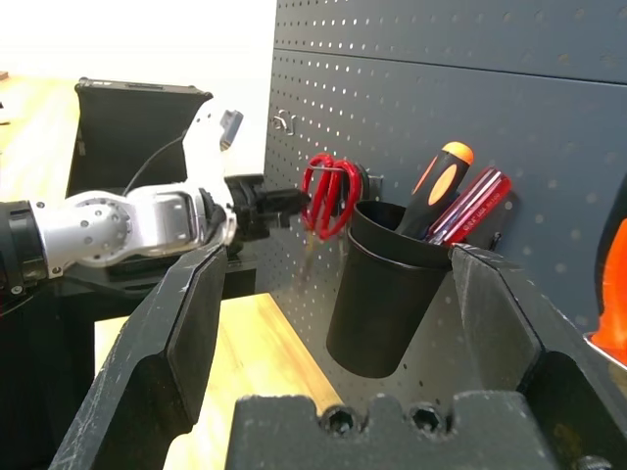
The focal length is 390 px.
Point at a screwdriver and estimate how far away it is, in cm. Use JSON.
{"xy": [432, 195], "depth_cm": 26.2}
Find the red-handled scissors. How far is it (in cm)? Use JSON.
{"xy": [327, 193], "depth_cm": 40.2}
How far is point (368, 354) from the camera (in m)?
0.278
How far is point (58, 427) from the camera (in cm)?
74.1
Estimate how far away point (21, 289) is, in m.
0.254
